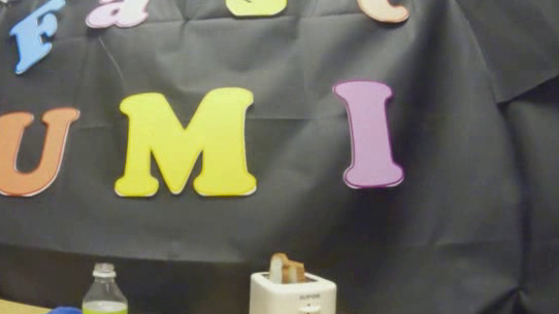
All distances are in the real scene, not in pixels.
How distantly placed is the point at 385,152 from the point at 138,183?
2.062 feet

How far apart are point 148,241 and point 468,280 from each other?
843mm

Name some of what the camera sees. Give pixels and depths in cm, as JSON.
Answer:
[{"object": "toaster", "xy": [290, 311], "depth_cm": 48.5}]

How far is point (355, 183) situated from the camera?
778 millimetres

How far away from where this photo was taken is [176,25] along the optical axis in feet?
3.196

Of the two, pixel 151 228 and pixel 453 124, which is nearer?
pixel 151 228

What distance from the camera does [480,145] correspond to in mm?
833

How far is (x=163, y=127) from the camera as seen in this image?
830 mm

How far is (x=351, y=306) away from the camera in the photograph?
2.372ft

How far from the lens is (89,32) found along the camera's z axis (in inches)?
37.42

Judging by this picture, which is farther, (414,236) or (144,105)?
(144,105)

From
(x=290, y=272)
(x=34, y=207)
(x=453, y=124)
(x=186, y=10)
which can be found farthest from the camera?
(x=186, y=10)

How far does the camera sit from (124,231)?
2.373 ft

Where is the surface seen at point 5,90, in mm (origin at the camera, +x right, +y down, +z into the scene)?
(-946, -308, 850)

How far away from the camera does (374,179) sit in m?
0.782

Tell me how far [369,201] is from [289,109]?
33.4cm

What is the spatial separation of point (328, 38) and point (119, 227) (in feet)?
2.830

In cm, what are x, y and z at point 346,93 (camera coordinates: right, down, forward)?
(18.4, -19.5, 86.4)
